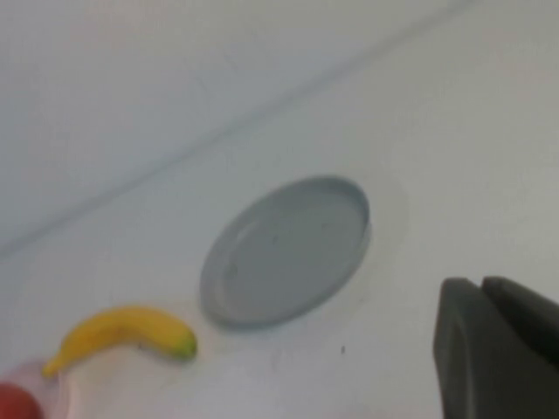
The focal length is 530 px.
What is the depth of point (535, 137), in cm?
47.6
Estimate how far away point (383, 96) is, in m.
0.679
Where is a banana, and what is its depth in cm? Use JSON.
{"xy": [148, 326], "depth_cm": 51.0}
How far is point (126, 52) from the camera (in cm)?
75.4
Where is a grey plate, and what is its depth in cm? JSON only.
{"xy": [295, 244], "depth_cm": 54.4}
